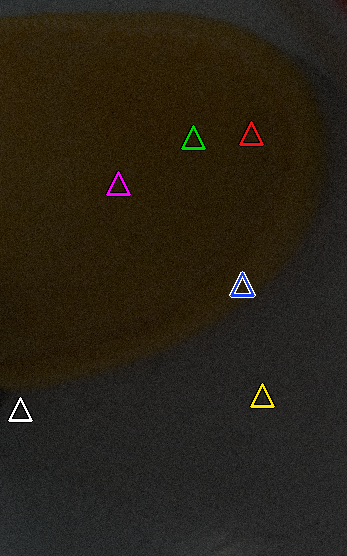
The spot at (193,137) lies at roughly 0.083 metres from the camera.
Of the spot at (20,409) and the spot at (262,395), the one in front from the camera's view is the spot at (262,395).
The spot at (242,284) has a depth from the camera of 0.072 metres.
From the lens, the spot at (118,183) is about 0.087 metres away.
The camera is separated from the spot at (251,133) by 0.077 metres.
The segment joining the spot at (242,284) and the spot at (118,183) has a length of 0.029 metres.
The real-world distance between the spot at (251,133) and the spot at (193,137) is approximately 0.010 metres.
